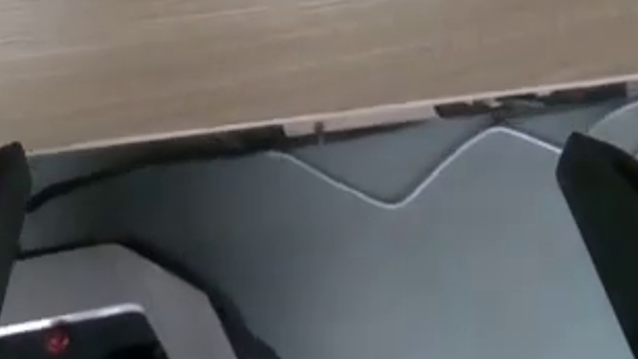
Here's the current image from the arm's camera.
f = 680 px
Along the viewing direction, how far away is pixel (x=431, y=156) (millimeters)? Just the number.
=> 1198
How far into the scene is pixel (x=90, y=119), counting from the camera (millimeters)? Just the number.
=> 395
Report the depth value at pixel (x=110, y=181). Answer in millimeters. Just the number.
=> 1129
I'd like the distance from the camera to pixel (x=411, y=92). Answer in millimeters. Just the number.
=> 413
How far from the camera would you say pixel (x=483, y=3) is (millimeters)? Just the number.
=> 416
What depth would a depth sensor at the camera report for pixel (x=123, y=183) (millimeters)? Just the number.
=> 1129
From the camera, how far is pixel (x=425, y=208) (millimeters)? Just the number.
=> 1190
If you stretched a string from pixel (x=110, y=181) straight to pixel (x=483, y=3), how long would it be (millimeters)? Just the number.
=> 851
